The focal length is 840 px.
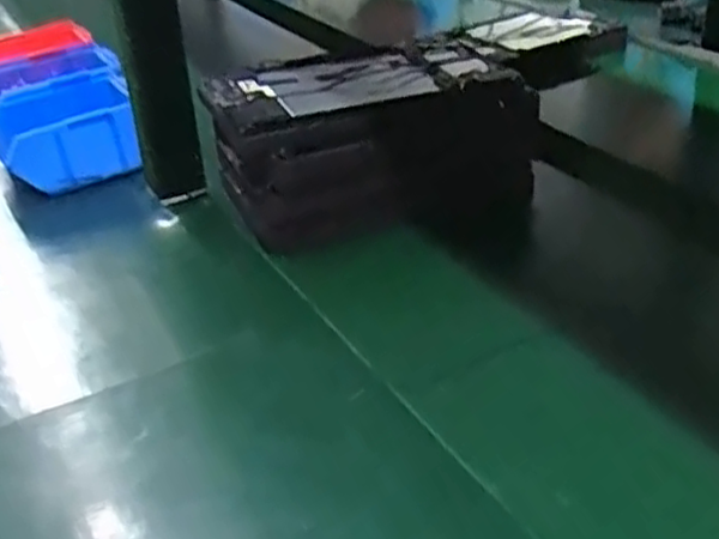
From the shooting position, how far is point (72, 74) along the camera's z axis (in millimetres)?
858

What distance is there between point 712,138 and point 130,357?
2.614ft

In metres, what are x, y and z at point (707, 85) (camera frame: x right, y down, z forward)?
(0.422, -0.223, 0.988)

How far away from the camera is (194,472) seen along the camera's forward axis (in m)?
0.452

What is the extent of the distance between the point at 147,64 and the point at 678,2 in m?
0.779

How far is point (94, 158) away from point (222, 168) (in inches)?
4.62

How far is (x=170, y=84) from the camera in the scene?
72.3cm

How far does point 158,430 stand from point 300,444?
0.084 m

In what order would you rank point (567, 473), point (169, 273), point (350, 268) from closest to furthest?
point (567, 473)
point (169, 273)
point (350, 268)

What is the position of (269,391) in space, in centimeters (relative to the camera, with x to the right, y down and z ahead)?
(-5.4, 7.3, 50.7)

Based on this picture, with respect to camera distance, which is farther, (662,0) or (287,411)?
(662,0)

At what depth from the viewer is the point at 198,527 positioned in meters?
0.416

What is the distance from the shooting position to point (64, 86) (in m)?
0.834

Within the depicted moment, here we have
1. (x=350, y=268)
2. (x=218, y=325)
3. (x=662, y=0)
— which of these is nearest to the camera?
(x=218, y=325)

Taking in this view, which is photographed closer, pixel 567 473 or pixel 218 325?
pixel 567 473

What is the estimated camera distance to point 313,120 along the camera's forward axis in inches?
25.47

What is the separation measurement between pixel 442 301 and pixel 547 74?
0.413 m

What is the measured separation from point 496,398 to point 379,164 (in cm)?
23.3

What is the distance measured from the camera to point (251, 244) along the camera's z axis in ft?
2.175

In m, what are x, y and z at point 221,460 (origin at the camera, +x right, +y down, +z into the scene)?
(-0.074, 0.103, 0.457)

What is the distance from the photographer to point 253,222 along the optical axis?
665 mm

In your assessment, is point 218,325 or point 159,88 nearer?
point 218,325

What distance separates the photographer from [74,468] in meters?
0.461
